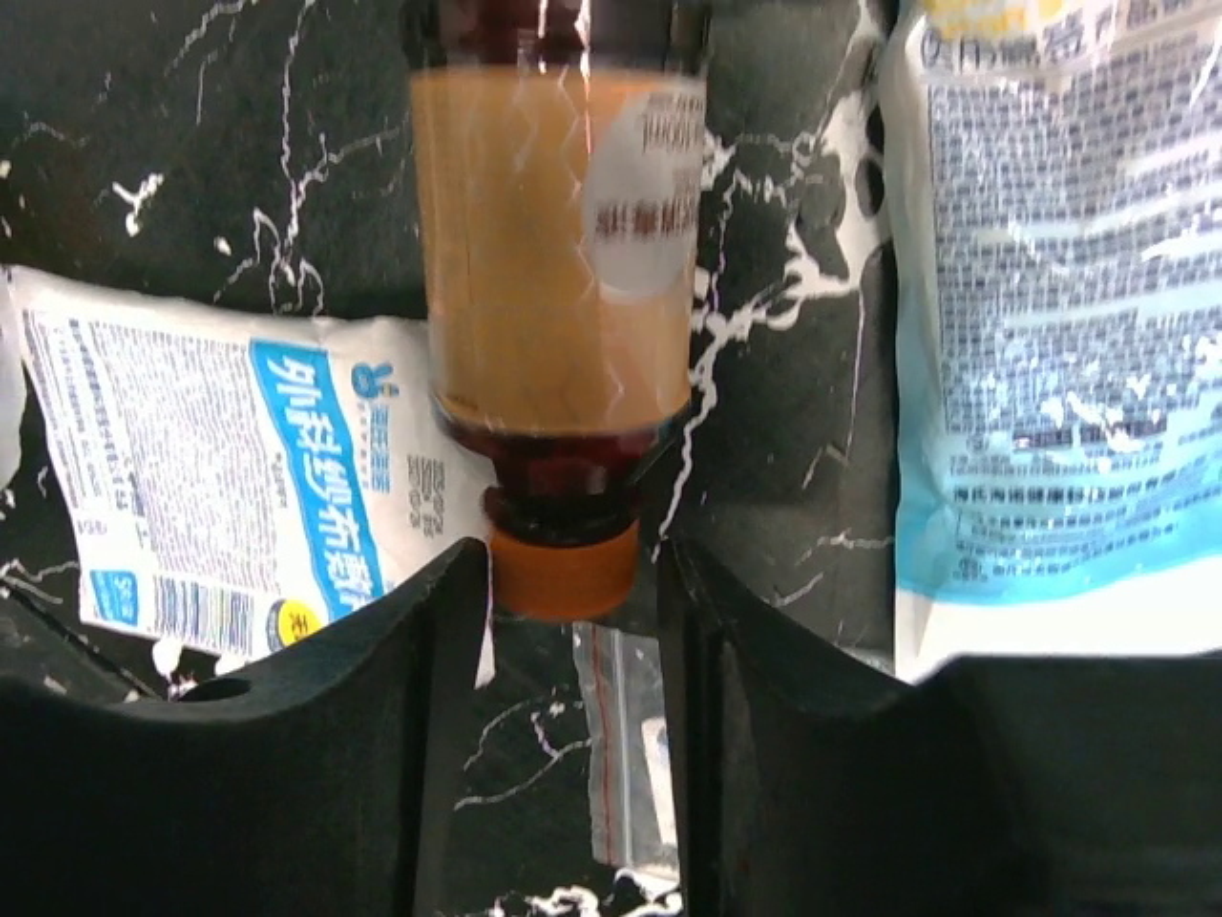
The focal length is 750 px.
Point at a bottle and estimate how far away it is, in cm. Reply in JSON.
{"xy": [558, 113], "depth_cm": 9.5}
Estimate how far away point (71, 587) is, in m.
0.213
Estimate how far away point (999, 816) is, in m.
0.031
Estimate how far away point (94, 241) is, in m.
0.163
